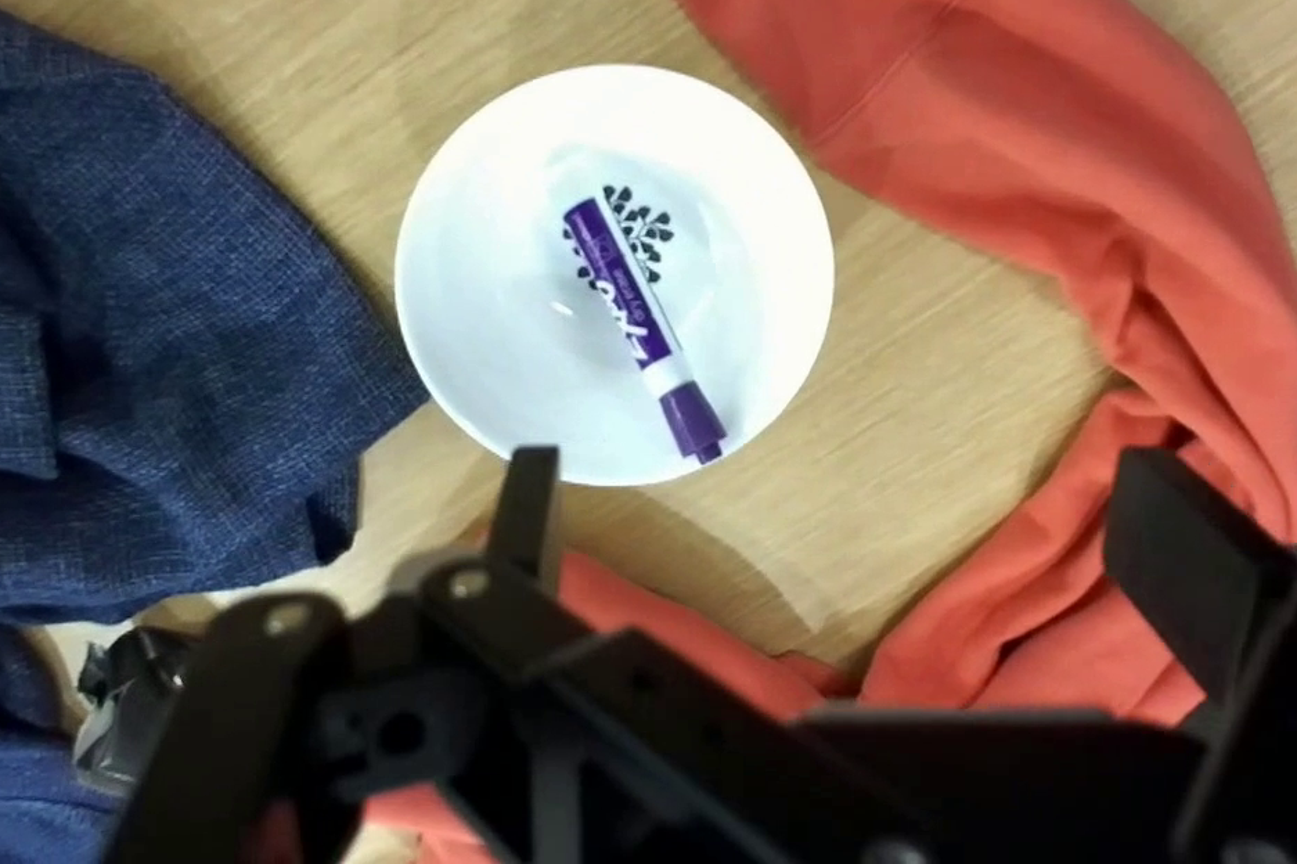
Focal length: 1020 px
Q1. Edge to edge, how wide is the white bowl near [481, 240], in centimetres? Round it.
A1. 15 centimetres.

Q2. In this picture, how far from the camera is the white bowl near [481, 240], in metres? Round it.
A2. 0.38 metres.

